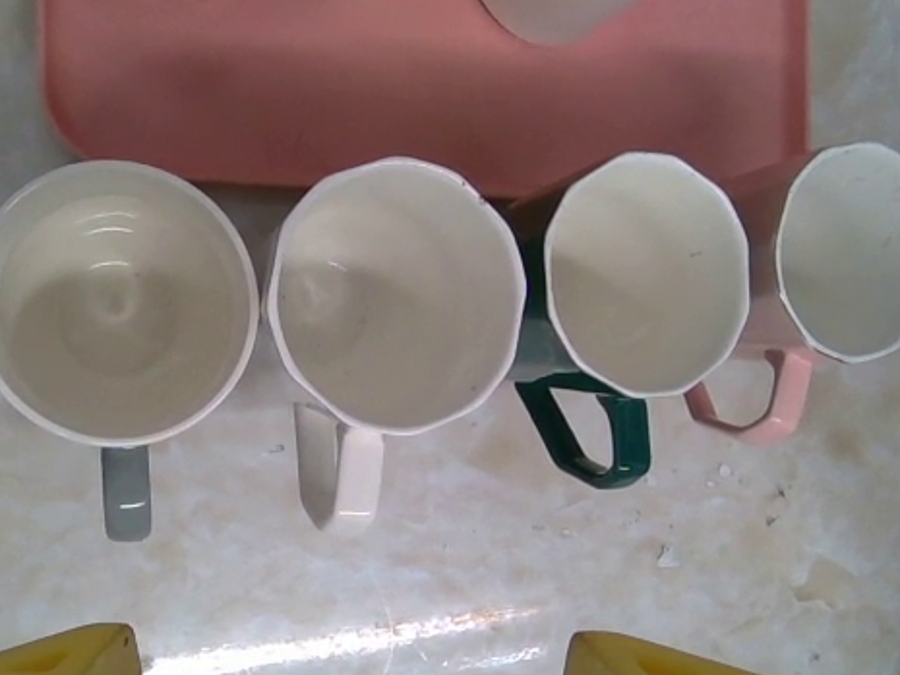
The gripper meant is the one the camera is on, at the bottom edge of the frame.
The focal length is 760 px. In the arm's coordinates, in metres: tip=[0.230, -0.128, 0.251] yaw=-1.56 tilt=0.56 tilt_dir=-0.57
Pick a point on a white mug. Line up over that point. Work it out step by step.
White mug: at (113, 283)
Spot straight below the gripper: (166, 468)
Gap right in the picture ≈ -0.022 m
Gap up in the picture ≈ 0.076 m
Picture right, in the arm's axes = (cos(yaw), sin(yaw)) = (cos(-1.56), sin(-1.56)) = (0.011, -1.000)
Picture up, in the arm's axes = (-sin(yaw), cos(yaw)) = (1.000, 0.011)
Move = gap right × picture right + gap up × picture up = -0.022 × (0.011, -1.000) + 0.076 × (1.000, 0.011) = (0.076, 0.023) m
New position = tip + move = (0.230, -0.128) + (0.076, 0.023) = (0.306, -0.105) m
Length of the move = √(0.076² + 0.023²) = 0.079 m
Lined up already (within 0.02 m)? 0.079 ≥ 0.02, so no
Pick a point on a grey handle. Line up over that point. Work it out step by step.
Grey handle: at (124, 467)
Spot straight below the gripper: (166, 468)
Gap right in the picture ≈ -0.021 m
Gap up in the picture ≈ 0.010 m
Picture right, in the arm's axes = (cos(yaw), sin(yaw)) = (cos(-1.56), sin(-1.56)) = (0.011, -1.000)
Picture up, in the arm's axes = (-sin(yaw), cos(yaw)) = (1.000, 0.011)
Move = gap right × picture right + gap up × picture up = -0.021 × (0.011, -1.000) + 0.010 × (1.000, 0.011) = (0.010, 0.021) m
New position = tip + move = (0.230, -0.128) + (0.010, 0.021) = (0.240, -0.107) m
Length of the move = √(0.010² + 0.021²) = 0.023 m
Lined up already (within 0.02 m)? 0.023 ≥ 0.02, so no
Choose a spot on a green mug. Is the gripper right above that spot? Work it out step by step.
Green mug: at (542, 370)
Spot straight below the gripper: (166, 468)
Gap right in the picture ≈ 0.125 m
Gap up in the picture ≈ 0.042 m
Picture right, in the arm's axes = (cos(yaw), sin(yaw)) = (cos(-1.56), sin(-1.56)) = (0.011, -1.000)
Picture up, in the arm's axes = (-sin(yaw), cos(yaw)) = (1.000, 0.011)
Move = gap right × picture right + gap up × picture up = 0.125 × (0.011, -1.000) + 0.042 × (1.000, 0.011) = (0.043, -0.125) m
New position = tip + move = (0.230, -0.128) + (0.043, -0.125) = (0.273, -0.253) m
Length of the move = √(0.043² + (-0.125)²) = 0.132 m
Lined up (within 0.02 m)? 0.132 ≥ 0.02, so no
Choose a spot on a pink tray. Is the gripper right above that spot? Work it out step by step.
Pink tray: at (285, 76)
Spot straight below the gripper: (166, 468)
Gap right in the picture ≈ 0.048 m
Gap up in the picture ≈ 0.169 m
Picture right, in the arm's axes = (cos(yaw), sin(yaw)) = (cos(-1.56), sin(-1.56)) = (0.011, -1.000)
Picture up, in the arm's axes = (-sin(yaw), cos(yaw)) = (1.000, 0.011)
Move = gap right × picture right + gap up × picture up = 0.048 × (0.011, -1.000) + 0.169 × (1.000, 0.011) = (0.170, -0.046) m
New position = tip + move = (0.230, -0.128) + (0.170, -0.046) = (0.400, -0.174) m
Length of the move = √(0.170² + (-0.046)²) = 0.176 m
Lined up (within 0.02 m)? 0.176 ≥ 0.02, so no
